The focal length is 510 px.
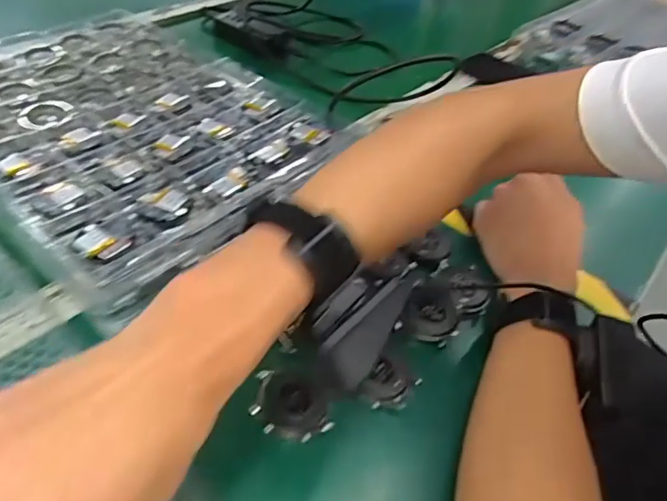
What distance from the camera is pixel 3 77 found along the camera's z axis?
0.529 meters

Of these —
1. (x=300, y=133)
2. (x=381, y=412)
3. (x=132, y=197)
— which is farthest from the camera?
(x=300, y=133)

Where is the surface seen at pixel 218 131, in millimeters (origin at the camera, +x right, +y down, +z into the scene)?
(-116, -120, 494)

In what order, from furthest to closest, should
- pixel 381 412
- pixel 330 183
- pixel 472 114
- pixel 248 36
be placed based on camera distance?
pixel 248 36
pixel 381 412
pixel 472 114
pixel 330 183

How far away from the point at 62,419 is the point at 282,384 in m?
0.188

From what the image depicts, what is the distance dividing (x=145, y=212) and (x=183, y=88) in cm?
21.7

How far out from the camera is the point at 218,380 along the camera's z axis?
0.213m

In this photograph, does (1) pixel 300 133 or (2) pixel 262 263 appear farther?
(1) pixel 300 133

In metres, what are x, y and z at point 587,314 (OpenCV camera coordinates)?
(0.186, 0.045, 0.404)

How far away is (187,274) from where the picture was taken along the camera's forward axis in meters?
0.238

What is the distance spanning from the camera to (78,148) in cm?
44.9

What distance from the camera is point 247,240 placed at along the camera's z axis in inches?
9.85

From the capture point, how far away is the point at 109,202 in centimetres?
39.6

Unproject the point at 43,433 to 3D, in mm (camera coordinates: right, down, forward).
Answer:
(-98, 61, 168)

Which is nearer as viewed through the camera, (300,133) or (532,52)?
(300,133)

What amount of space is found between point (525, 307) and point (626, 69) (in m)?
0.174

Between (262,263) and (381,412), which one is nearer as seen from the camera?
(262,263)

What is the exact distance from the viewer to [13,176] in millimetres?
409

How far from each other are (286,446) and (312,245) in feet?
0.532

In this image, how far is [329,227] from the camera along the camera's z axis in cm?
25.4

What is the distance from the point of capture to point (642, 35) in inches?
36.08

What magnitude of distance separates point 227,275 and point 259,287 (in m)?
0.016

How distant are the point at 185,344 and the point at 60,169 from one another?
29.9 cm
